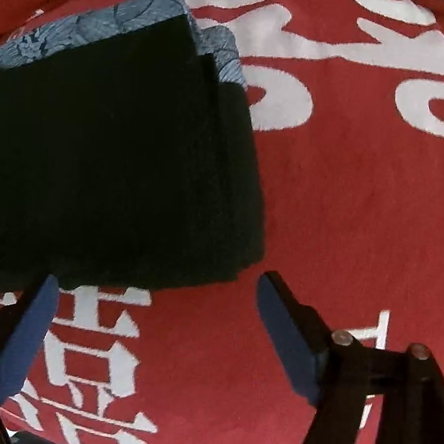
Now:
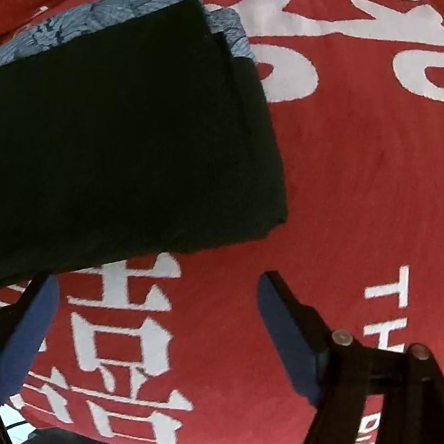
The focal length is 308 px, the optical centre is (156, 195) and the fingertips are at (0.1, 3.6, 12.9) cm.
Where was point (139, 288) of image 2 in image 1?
[109, 312]
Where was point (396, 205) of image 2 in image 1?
[382, 247]
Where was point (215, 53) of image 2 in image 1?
[200, 76]
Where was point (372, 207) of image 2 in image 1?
[357, 247]
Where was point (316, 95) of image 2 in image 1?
[309, 124]
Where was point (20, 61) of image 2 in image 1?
[4, 72]
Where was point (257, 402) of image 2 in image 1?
[221, 432]
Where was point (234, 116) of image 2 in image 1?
[213, 149]
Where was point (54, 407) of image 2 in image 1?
[26, 415]
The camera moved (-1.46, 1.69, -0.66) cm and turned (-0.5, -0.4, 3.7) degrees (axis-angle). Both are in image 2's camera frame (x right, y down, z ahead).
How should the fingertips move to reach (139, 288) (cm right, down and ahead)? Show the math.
In image 1: (109, 312)
Lens distortion: too large to triangulate
Depth ≈ 22.1 cm
Right of the camera ≈ -1.3 cm
Down from the camera ≈ 6.9 cm
Offset = (right, down, depth) - fingertips = (-1.3, 6.9, 22.1) - (0.1, 3.6, 12.9) = (-1.4, 3.3, 9.2) cm
Between the fingers? no
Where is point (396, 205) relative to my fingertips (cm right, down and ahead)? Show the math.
In image 1: (382, 247)
Lens distortion: too large to triangulate
Depth ≈ 17.7 cm
Right of the camera ≈ 17.7 cm
Down from the camera ≈ 0.7 cm
Offset = (right, down, depth) - fingertips = (17.7, 0.7, 17.7) - (0.1, 3.6, 12.9) = (17.6, -2.9, 4.8) cm
Between the fingers? no
